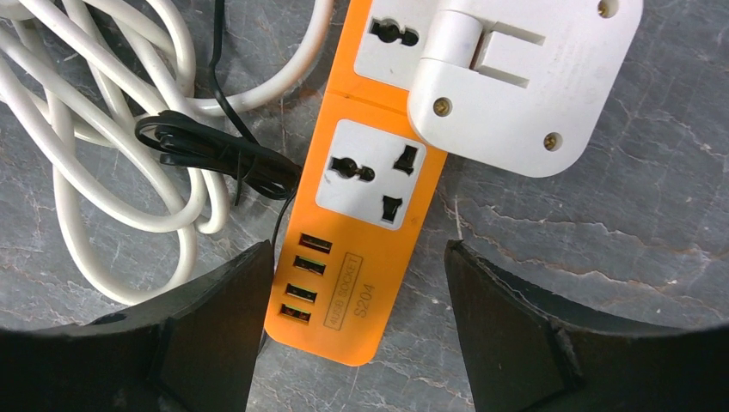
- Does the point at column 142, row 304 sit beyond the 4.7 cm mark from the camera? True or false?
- true
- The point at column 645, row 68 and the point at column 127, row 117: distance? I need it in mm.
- about 214 mm
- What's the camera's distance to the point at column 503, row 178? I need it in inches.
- about 6.4 in
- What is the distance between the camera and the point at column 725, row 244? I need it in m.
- about 0.157 m
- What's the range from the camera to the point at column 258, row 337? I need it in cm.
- about 12.8 cm
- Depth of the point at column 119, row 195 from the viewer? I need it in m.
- about 0.183 m
